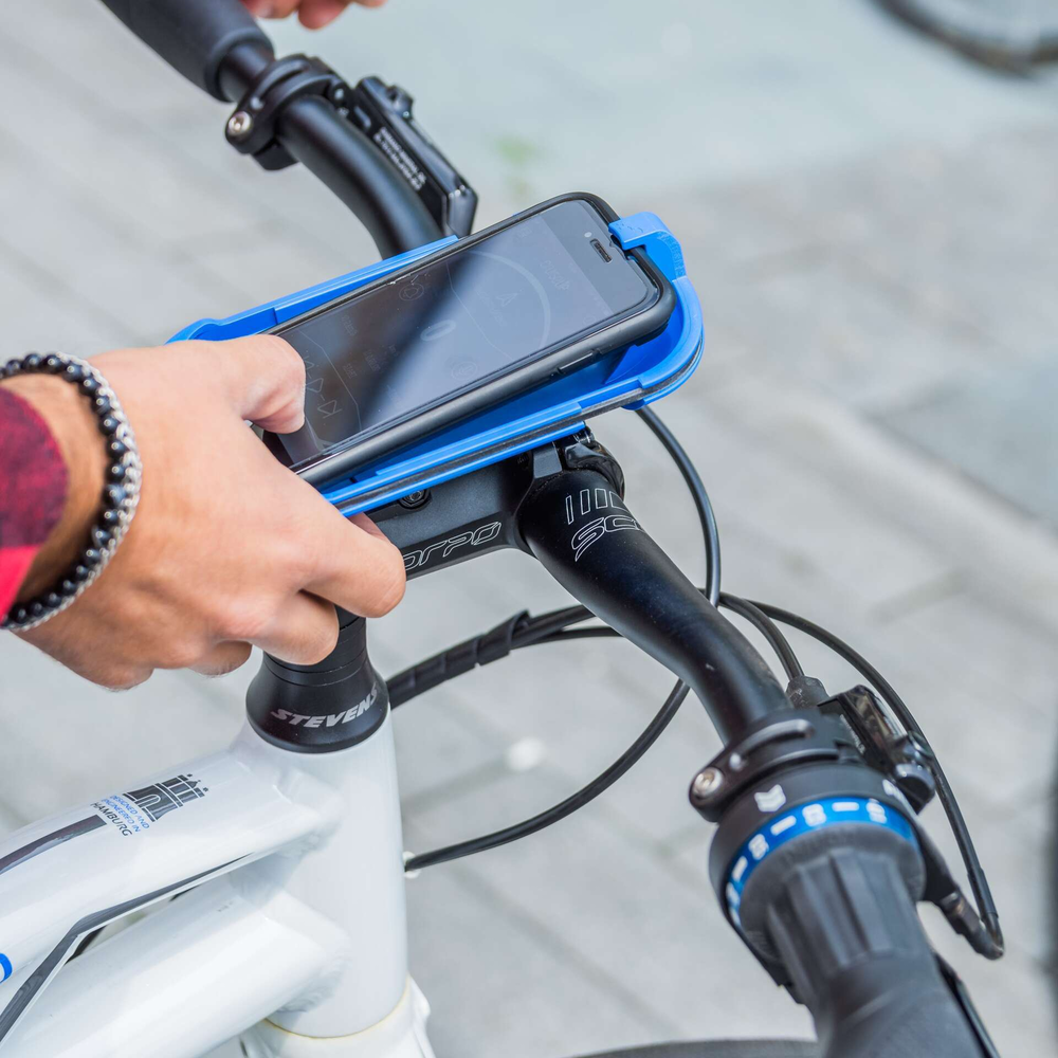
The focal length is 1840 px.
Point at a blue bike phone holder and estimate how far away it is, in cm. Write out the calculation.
Location: (522, 412)
Opposite edges: (170, 340), (699, 344)
Size in pixels = sqrt((699 - 170)^2 + (344 - 340)^2) = 529 px
Real size: about 15.1 cm
Distance = focal length * real size / size in pixels = 1840 * 15.1 / 529 = 52.5 cm
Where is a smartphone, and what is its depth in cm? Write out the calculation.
Location: (464, 331)
Opposite edges: (265, 436), (639, 252)
Size in pixels = sqrt((639 - 265)^2 + (436 - 252)^2) = 417 px
Real size: about 12.3 cm
Distance = focal length * real size / size in pixels = 1840 * 12.3 / 417 = 54.3 cm
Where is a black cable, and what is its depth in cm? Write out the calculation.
Location: (559, 633)
Opposite edges: (419, 868), (701, 480)
Size in pixels = sqrt((701 - 419)^2 + (868 - 480)^2) = 480 px
Real size: about 15.7 cm
Distance = focal length * real size / size in pixels = 1840 * 15.7 / 480 = 60.2 cm
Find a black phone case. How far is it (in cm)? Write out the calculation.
Location: (491, 386)
Opposite edges: (281, 459), (656, 269)
Size in pixels = sqrt((656 - 281)^2 + (459 - 269)^2) = 420 px
Real size: about 11.9 cm
Distance = focal length * real size / size in pixels = 1840 * 11.9 / 420 = 52.1 cm
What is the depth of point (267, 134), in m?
0.638
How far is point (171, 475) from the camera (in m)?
0.453
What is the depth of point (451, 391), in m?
0.524
